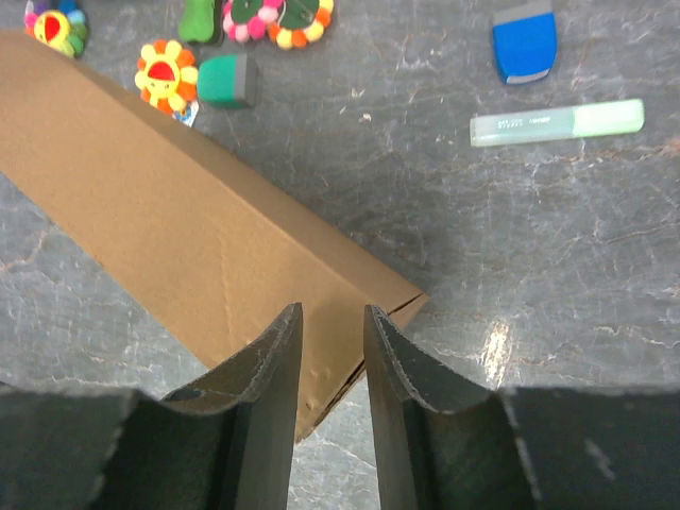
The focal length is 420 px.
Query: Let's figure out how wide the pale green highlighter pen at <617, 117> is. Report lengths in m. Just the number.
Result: 0.022
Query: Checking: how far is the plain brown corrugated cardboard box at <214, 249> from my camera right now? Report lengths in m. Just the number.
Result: 0.172
